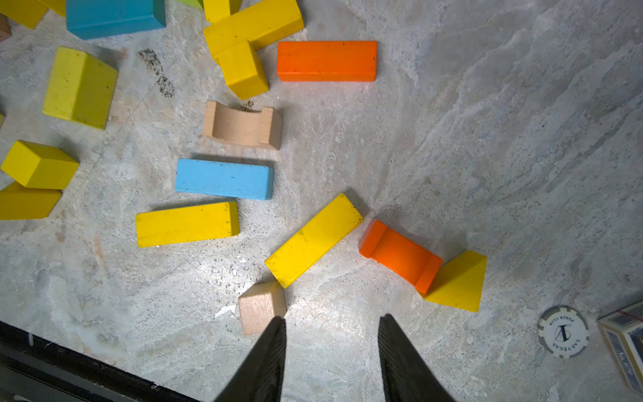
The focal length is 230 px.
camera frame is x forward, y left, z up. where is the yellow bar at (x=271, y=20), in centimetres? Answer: [20.8, 4.9, 15.4]
